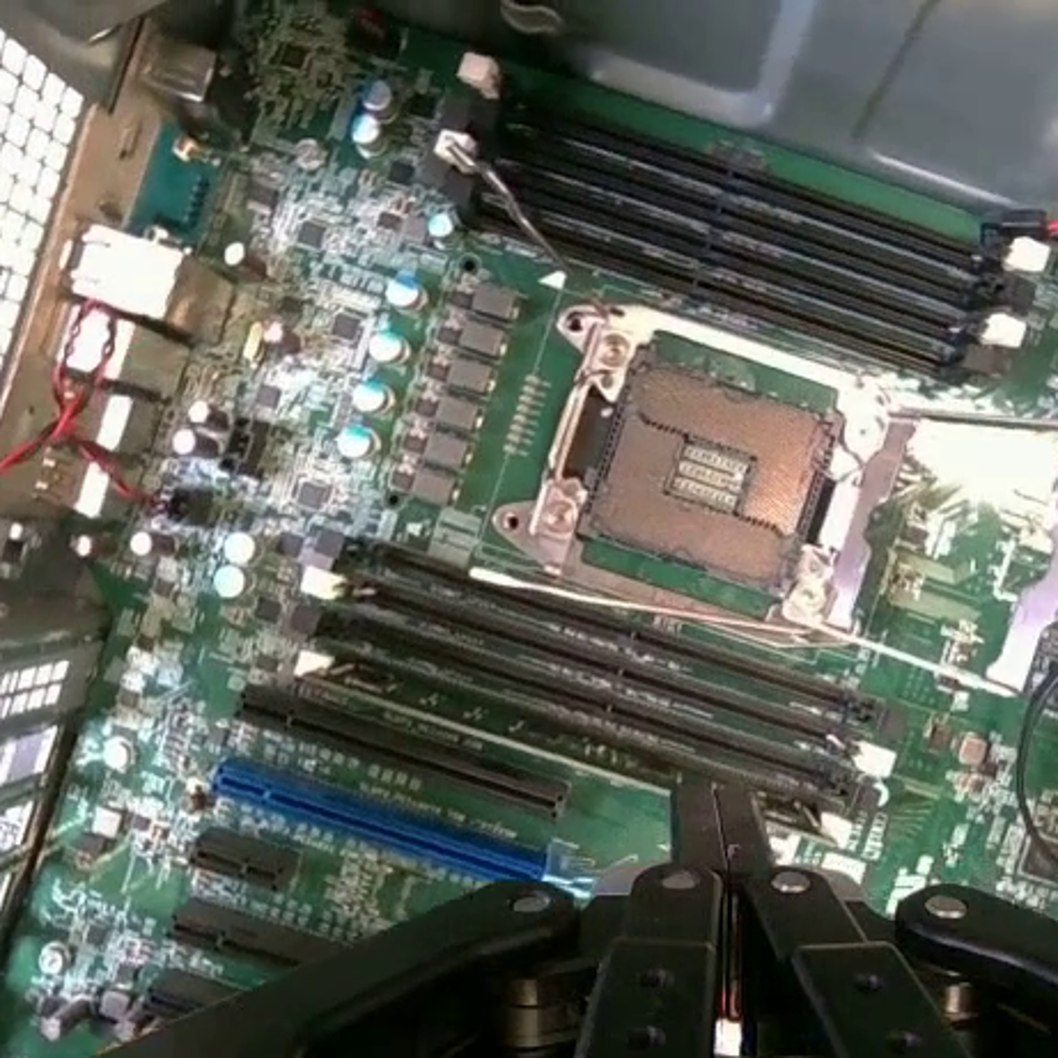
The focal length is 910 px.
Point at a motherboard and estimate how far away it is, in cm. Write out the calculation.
Pixel: (742, 483)
Edges: (93, 527), (1024, 839)
Span in the image = sqrt((1024 - 93)**2 + (839 - 527)**2) = 982 px
True span ~ 26.8 cm
Depth = focal length * true span / span in the image = 910 * 26.8 / 982 = 24.8 cm
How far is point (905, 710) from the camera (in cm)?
24.4
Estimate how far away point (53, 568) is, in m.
0.236
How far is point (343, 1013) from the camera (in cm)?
8.1
